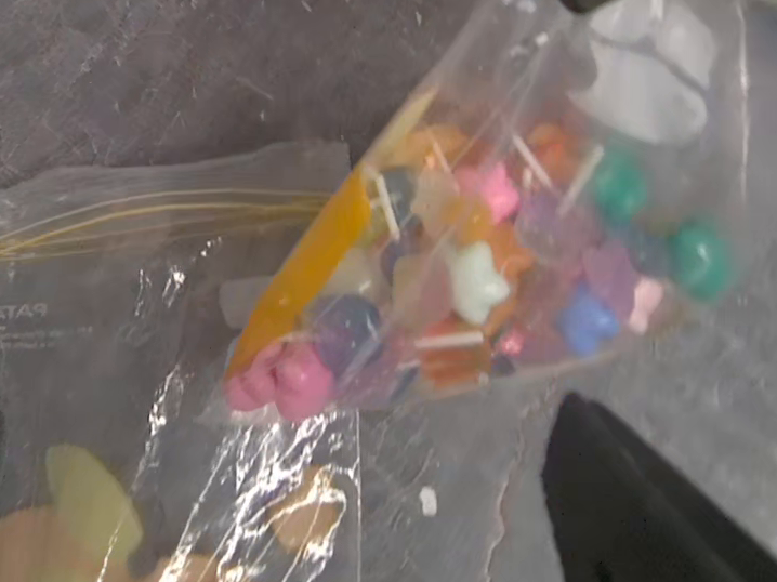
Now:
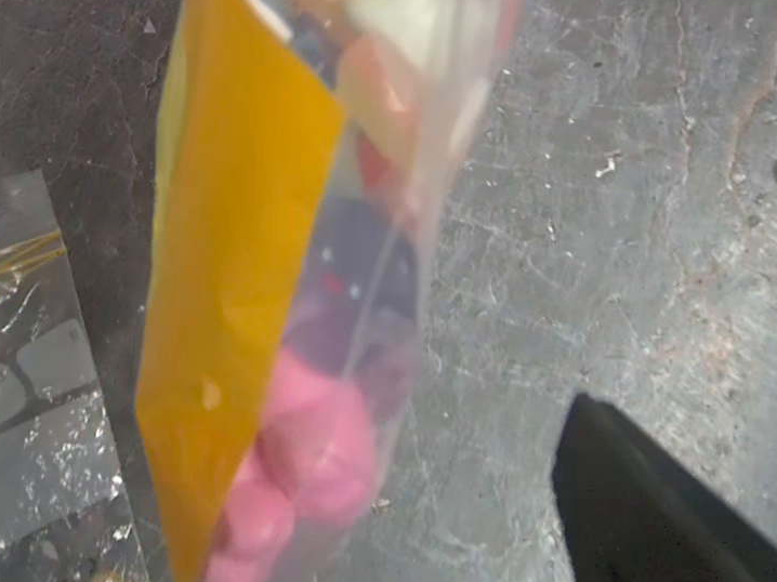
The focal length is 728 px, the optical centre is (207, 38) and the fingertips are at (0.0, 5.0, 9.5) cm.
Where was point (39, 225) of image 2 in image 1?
[325, 186]
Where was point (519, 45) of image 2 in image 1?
out of view
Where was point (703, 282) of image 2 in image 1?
out of view
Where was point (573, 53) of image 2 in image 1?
out of view
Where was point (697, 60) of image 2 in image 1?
out of view
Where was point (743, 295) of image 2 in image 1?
out of view
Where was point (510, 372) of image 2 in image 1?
[715, 468]
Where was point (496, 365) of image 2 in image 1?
[703, 456]
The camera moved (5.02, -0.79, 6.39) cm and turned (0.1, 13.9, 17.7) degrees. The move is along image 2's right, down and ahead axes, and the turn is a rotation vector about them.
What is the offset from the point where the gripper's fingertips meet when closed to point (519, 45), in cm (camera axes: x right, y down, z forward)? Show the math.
Match in image 1: out of view, so can't triangulate
Depth ≈ 26.3 cm
Right of the camera = (x − centre x) × depth ÷ focal length = (519 − 207) × 26.3 ÷ 728 = 11.3 cm
Down from the camera = (y − centre y) × depth ÷ focal length = (45 − 38) × 26.3 ÷ 728 = 0.3 cm
Offset = (right, down, depth) − fingertips = (11.3, 0.3, 26.3) − (0.0, 5.0, 9.5) = (11.3, -4.7, 16.8) cm
Between the fingers? no
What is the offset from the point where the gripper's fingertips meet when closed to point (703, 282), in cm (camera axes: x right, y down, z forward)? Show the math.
Match in image 1: out of view, so can't triangulate
Depth ≈ 22.9 cm
Right of the camera ≈ 15.6 cm
Down from the camera ≈ 7.2 cm
Offset = (right, down, depth) − fingertips = (15.6, 7.2, 22.9) − (0.0, 5.0, 9.5) = (15.6, 2.2, 13.4) cm
Between the fingers? no
